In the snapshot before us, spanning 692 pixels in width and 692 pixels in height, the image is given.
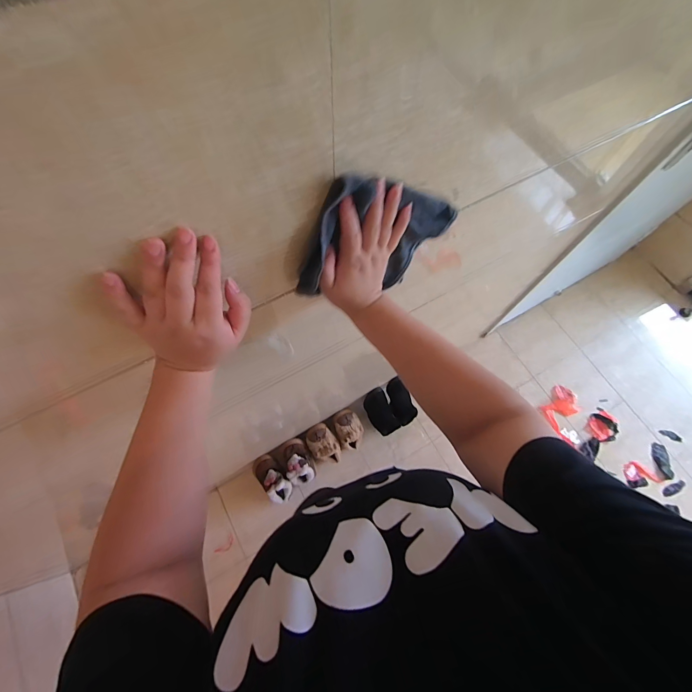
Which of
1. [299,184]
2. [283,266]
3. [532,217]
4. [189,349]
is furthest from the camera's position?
[532,217]

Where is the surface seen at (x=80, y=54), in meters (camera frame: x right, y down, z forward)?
(-0.127, -0.140, 0.162)

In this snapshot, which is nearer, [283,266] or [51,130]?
[51,130]

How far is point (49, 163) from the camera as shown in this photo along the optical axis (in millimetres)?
191

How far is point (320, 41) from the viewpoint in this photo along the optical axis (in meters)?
0.211

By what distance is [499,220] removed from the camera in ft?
5.739

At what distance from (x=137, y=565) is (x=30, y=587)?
54.37 inches

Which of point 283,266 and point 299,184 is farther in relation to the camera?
point 283,266

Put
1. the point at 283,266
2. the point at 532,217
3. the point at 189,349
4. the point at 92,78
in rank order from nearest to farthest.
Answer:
the point at 92,78
the point at 189,349
the point at 283,266
the point at 532,217

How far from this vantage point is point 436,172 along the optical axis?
38.3 cm

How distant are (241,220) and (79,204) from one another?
0.116m

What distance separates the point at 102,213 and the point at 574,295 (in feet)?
6.501

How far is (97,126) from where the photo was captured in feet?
0.614

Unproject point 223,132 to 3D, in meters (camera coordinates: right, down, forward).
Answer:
(-0.083, -0.143, 0.227)

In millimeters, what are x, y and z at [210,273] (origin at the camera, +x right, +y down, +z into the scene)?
(-119, -63, 295)

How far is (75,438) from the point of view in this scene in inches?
61.62

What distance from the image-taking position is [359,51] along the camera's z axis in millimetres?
230

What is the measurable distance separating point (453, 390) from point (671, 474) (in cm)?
190.2

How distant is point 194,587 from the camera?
318mm

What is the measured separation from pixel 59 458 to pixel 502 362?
204.0cm

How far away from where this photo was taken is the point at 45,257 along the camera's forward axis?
0.236m

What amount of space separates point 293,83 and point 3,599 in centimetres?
165.3

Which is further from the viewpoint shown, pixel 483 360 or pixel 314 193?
pixel 483 360
